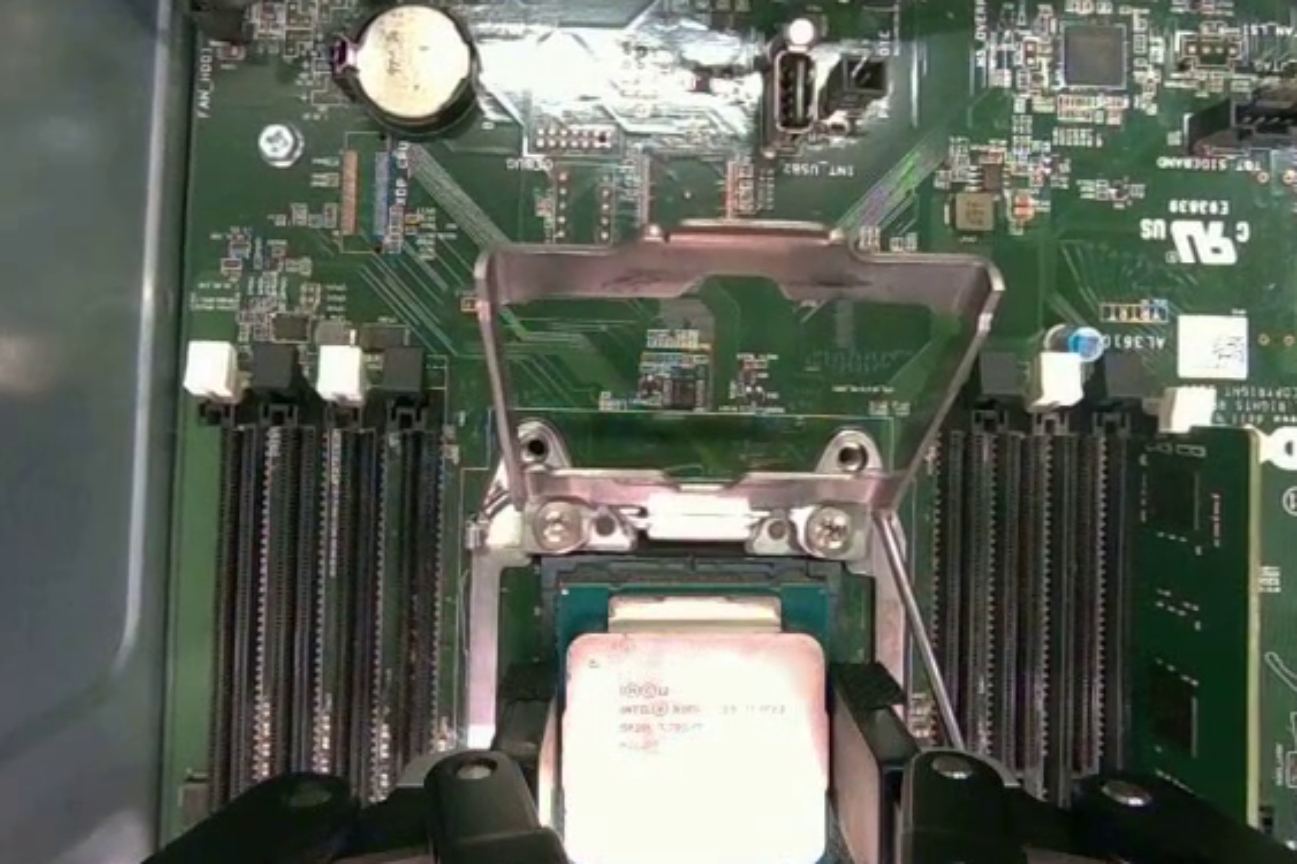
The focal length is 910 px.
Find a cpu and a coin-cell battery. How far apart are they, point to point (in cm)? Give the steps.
Cpu: at (696, 729), depth ≈ 14.5 cm
Coin-cell battery: at (411, 65), depth ≈ 15.8 cm
Gap in the image plane ≈ 12.0 cm
Depth gap = 15.8 - 14.5 = 1.3 cm
Distance = √(gap in the image plane² + depth gap²) = √(12.0² + 1.3²) = 12.1 cm
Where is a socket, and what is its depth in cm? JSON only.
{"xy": [687, 572], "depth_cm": 15.7}
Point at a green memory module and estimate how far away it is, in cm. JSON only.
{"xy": [1187, 616], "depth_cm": 14.3}
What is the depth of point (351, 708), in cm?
15.7
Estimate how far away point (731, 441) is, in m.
0.163
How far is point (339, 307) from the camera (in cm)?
16.2
